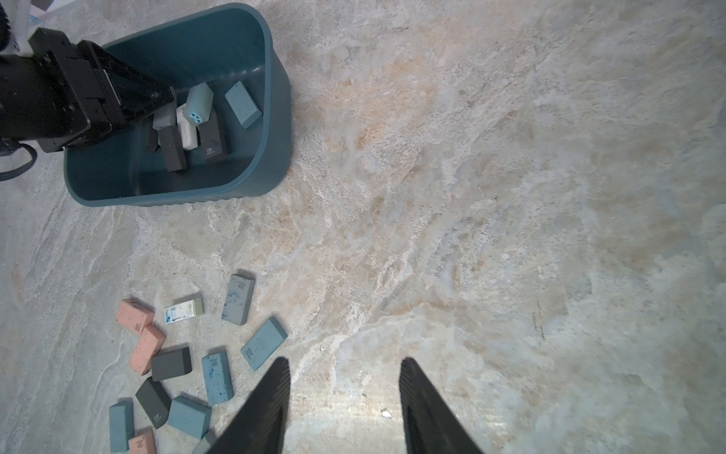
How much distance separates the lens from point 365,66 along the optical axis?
0.853 feet

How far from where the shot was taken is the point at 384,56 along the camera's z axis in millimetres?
256

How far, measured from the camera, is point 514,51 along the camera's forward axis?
22.5cm

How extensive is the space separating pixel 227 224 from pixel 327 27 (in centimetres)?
22.8

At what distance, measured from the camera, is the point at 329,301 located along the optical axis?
9.64 inches

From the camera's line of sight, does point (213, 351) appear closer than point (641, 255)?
No

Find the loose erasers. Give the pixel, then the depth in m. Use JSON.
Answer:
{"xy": [172, 365], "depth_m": 0.273}

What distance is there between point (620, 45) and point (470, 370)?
0.890ft

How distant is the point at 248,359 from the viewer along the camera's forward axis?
0.250 metres

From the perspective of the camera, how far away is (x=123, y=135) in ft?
1.040

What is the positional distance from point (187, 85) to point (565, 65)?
394 millimetres

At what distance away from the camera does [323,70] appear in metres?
0.272

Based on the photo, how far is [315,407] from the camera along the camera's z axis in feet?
0.781

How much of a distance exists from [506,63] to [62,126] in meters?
0.381

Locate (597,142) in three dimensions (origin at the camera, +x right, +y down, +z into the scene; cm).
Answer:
(19.9, -6.2, 20.1)

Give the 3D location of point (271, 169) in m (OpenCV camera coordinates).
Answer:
(-0.068, -0.049, 0.230)

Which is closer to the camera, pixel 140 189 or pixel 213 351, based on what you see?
pixel 213 351

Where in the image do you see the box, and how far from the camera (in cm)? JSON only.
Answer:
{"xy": [251, 185], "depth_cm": 22.5}

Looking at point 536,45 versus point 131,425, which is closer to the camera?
point 536,45
